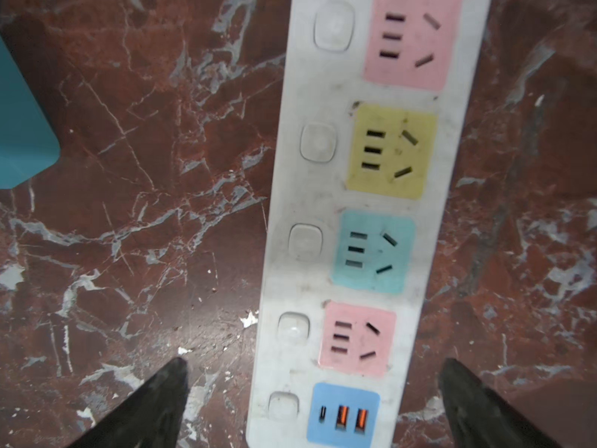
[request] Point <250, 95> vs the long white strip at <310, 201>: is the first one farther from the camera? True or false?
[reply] true
